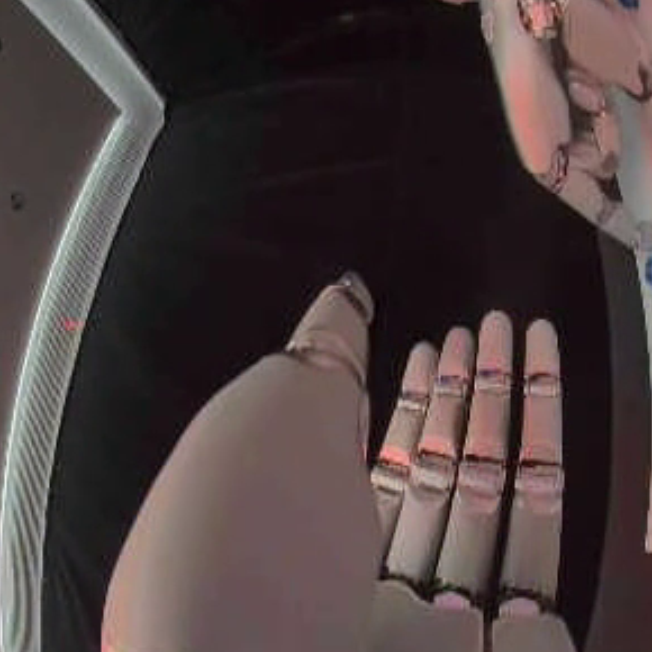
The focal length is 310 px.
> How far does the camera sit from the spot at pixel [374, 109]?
Approximately 903 millimeters
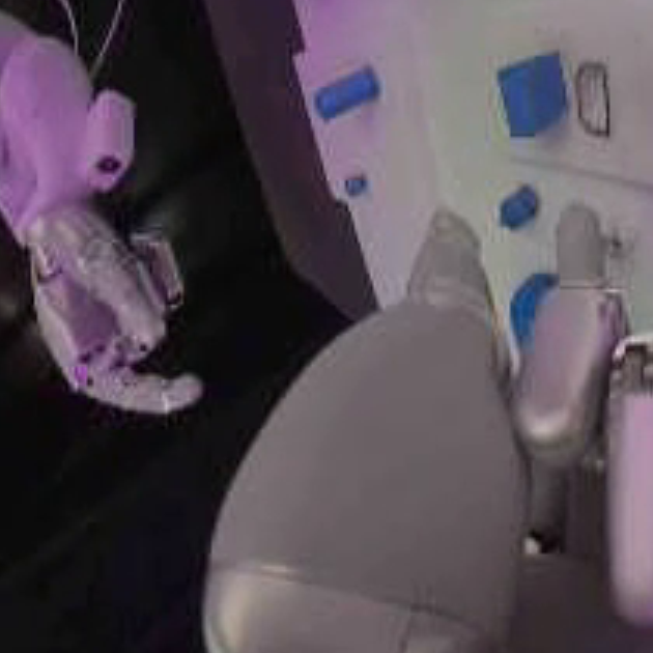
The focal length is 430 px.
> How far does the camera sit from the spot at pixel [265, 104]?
Approximately 434 millimeters
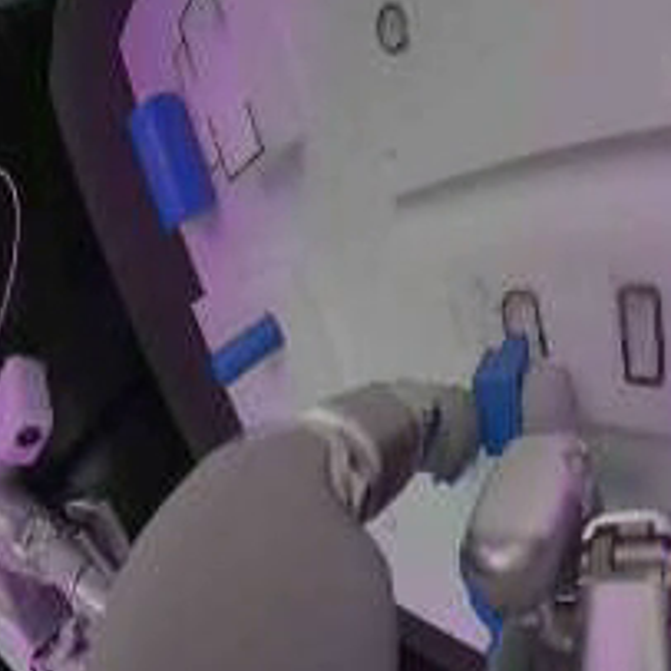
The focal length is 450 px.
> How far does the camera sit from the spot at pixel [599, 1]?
Approximately 82 millimeters
